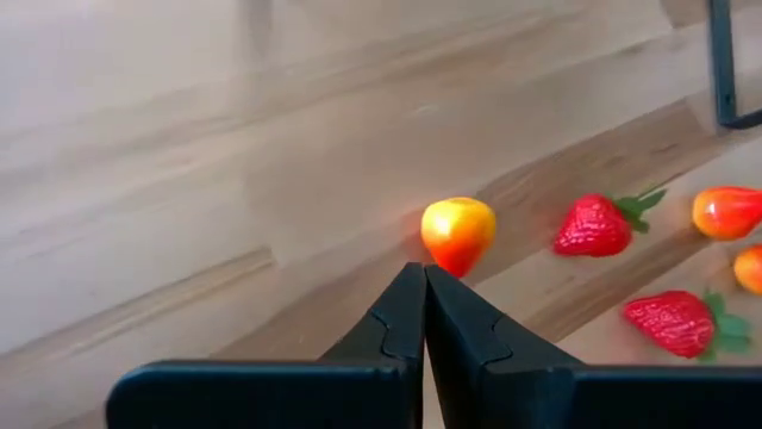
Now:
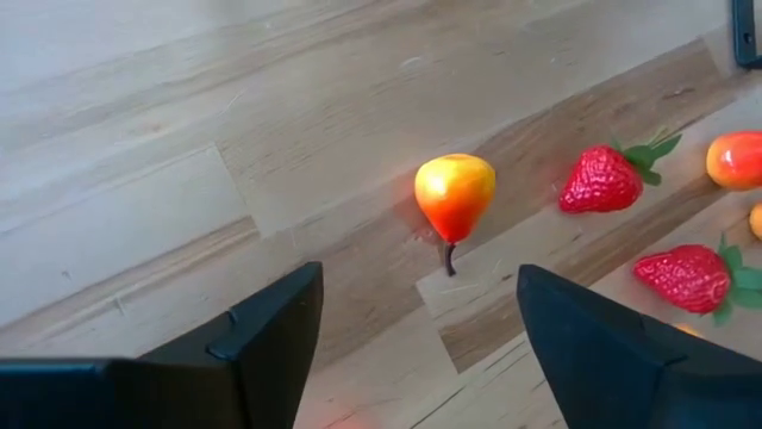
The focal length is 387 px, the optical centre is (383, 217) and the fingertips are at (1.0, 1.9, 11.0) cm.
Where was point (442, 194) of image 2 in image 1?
[447, 234]
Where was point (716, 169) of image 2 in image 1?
[701, 220]
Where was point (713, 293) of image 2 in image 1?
[698, 339]
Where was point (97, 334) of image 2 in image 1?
[113, 354]
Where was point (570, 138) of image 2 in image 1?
[565, 186]
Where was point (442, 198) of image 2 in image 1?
[446, 238]
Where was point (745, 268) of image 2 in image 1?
[728, 316]
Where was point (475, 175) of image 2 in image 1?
[478, 219]
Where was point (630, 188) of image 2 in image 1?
[621, 236]
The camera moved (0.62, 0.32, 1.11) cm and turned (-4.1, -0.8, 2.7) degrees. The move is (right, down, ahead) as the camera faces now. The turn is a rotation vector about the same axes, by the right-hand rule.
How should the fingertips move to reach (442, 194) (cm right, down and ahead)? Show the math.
In image 1: (447, 234)
Lens distortion: small
With the camera's turn undone = (447, 234) rotated by (4.1, 0.8, -2.7) degrees = (453, 203)
Parallax in x = 453 - 442 = 11 px
Pixels from centre = 453 - 383 = 70 px
Depth = (focal length * move right - pixels from centre * move ahead) / parallax = (387 * 0.62 - 70 * 1.11) / 11 = (239.94 - 77.7) / 11 = 162.24 / 11 = 14.7 cm
Right of the camera = (x - centre x) * depth / focal length = (442 - 383) * 14.7 / 387 = 2.2 cm
Down from the camera = (y - centre y) * depth / focal length = (194 - 217) * 14.7 / 387 = -0.9 cm
Offset = (right, down, depth) - fingertips = (2.2, -0.9, 14.7) - (1.0, 1.9, 11.0) = (1.2, -2.8, 3.7) cm
Between the fingers? no
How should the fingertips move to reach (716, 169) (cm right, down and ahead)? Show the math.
In image 1: (701, 220)
Lens distortion: small
With the camera's turn undone = (701, 220) rotated by (4.1, 0.8, -2.7) degrees = (710, 177)
Parallax in y = 177 - 169 = 8 px, too small to triangulate
Estimated depth ≈ 20.7 cm
Right of the camera ≈ 18.1 cm
Down from the camera ≈ -2.6 cm
Offset = (right, down, depth) - fingertips = (18.1, -2.6, 20.7) - (1.0, 1.9, 11.0) = (17.1, -4.5, 9.7) cm
Between the fingers? no
